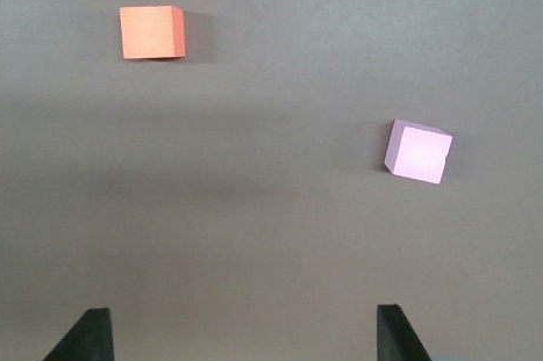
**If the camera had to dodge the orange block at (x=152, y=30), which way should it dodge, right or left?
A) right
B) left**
A

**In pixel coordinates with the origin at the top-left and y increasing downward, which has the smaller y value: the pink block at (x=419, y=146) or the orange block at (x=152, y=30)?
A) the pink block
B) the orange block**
B

